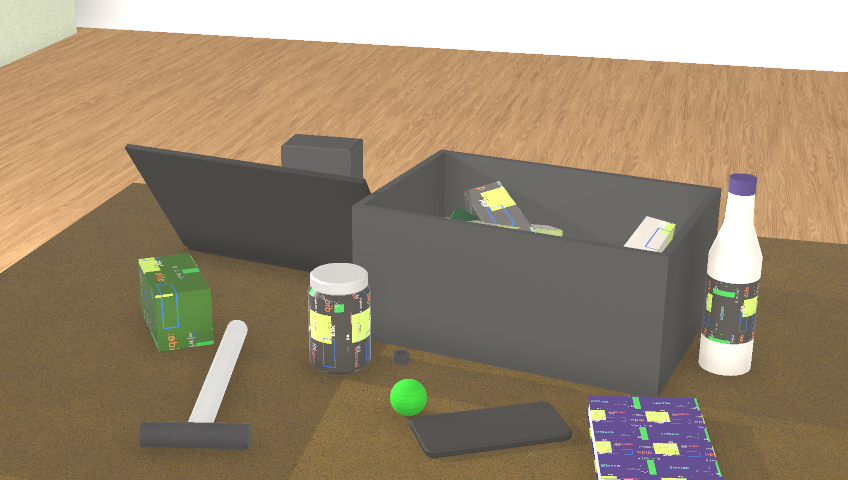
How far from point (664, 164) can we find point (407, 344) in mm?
3029

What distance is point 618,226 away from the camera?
64.53 inches

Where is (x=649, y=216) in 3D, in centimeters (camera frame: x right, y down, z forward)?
(28.7, -3.0, 161.7)

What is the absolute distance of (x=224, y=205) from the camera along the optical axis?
1694 millimetres

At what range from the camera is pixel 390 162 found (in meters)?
4.406

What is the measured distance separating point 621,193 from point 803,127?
3.488 meters

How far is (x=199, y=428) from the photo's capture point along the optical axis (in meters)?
1.294

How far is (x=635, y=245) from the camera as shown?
4.885 feet

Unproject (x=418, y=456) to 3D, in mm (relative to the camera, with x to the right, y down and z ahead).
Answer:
(-6, 220, 1294)

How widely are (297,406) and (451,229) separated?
10.45 inches

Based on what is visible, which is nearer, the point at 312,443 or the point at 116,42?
the point at 312,443

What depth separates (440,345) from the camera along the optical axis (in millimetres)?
1512

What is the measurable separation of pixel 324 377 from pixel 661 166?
310.4cm

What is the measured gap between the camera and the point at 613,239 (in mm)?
1648

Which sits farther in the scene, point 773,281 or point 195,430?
point 773,281

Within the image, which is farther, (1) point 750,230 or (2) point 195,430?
(1) point 750,230

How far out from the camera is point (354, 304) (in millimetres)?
1433
